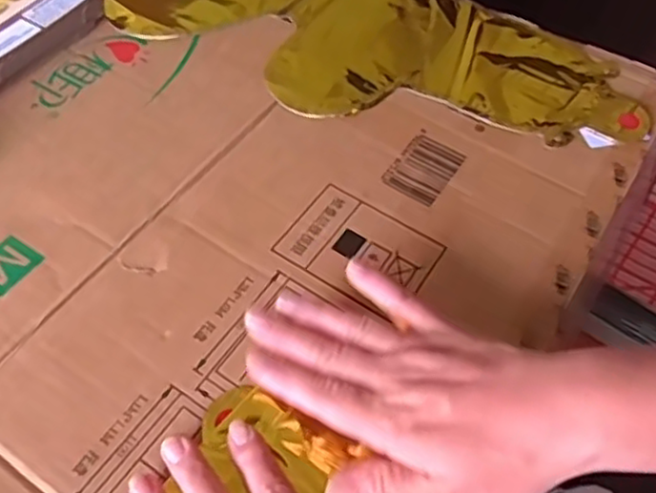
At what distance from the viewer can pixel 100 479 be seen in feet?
1.194

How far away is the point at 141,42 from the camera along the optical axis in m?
0.564

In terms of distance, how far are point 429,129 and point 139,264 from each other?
0.223 meters

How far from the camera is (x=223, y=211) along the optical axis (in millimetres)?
455

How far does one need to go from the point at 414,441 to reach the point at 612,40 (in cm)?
215.4

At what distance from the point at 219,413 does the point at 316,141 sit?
201mm

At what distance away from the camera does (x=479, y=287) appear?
425 millimetres

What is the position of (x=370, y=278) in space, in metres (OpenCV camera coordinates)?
(0.023, 0.017, 0.377)

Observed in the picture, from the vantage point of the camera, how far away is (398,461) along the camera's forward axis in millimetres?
330

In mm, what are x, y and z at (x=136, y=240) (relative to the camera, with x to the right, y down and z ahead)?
(-119, -4, 442)

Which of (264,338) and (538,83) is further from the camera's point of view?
(538,83)

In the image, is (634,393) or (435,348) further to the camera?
(435,348)

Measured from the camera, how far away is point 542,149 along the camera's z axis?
49.1 cm

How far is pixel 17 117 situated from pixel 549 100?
0.398 metres

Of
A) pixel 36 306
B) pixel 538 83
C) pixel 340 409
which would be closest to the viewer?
pixel 340 409

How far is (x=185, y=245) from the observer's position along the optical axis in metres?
0.440

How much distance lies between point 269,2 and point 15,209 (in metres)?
0.271

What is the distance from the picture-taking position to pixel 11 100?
0.526 m

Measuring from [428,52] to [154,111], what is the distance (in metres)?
0.218

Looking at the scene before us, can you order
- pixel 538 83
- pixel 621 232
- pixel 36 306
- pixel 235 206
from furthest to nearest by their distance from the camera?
pixel 621 232 > pixel 538 83 > pixel 235 206 > pixel 36 306

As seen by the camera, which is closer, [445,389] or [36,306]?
[445,389]

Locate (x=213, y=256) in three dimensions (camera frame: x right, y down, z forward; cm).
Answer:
(-7.1, 0.6, 43.6)

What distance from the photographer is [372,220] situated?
1.486 ft
